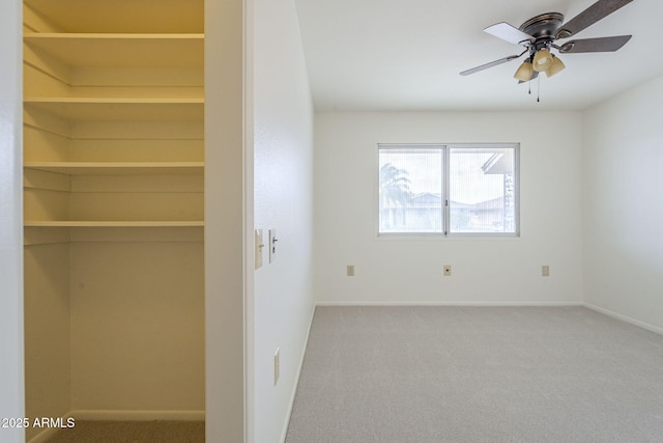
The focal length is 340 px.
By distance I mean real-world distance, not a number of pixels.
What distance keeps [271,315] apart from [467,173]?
3639 mm

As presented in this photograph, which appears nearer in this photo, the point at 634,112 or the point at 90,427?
the point at 90,427

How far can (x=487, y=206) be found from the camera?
168 inches

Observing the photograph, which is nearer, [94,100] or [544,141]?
[94,100]

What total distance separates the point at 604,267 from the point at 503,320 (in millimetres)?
1402

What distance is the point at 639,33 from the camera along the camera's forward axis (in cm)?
241

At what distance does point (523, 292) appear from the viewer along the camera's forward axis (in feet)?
13.6

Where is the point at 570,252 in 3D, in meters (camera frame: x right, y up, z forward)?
(2.92, -0.38, 4.17)

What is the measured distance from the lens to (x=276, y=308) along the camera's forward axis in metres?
1.43

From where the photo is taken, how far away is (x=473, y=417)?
1.83 m

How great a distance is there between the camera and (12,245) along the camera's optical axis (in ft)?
1.10

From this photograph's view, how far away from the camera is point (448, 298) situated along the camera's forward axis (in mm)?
4176

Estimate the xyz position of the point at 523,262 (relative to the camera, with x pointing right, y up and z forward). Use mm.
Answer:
(2346, -506, 4164)

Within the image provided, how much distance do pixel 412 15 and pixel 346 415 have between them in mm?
2438

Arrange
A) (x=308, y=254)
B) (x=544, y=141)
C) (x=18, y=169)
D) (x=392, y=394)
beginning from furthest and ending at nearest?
(x=544, y=141)
(x=308, y=254)
(x=392, y=394)
(x=18, y=169)

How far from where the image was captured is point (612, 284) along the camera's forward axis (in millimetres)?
3705

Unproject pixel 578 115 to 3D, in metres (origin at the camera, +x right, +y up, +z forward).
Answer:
(3.00, 1.28, 4.14)

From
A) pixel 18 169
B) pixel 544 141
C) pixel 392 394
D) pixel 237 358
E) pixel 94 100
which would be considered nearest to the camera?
pixel 18 169

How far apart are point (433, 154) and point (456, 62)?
1509 mm

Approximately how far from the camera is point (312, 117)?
12.4 ft

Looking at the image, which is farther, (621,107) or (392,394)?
(621,107)

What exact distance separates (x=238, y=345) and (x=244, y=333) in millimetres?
36

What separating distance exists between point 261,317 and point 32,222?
119cm
